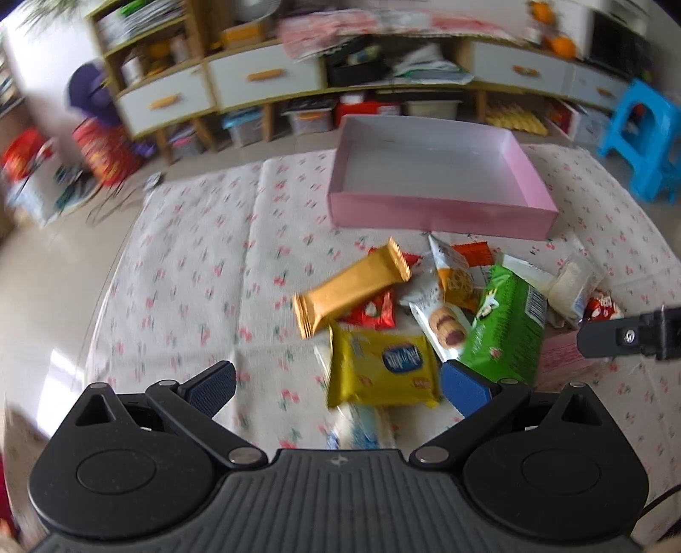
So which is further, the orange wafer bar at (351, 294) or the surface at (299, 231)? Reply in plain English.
Depth comparison of the orange wafer bar at (351, 294) and the surface at (299, 231): the farther is the surface at (299, 231).
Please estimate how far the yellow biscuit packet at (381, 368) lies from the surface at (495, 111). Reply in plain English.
The vector from the yellow biscuit packet at (381, 368) to the surface at (495, 111) has a length of 53.1 in.
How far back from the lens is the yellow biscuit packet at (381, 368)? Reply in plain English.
In this image, the depth of the yellow biscuit packet at (381, 368) is roughly 8.1 in.
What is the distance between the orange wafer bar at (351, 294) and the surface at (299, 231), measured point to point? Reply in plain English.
The surface at (299, 231) lies at a distance from the orange wafer bar at (351, 294) of about 4.7 in.
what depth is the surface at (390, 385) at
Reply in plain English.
From the look of it, the surface at (390, 385) is 7.9 in from the camera.
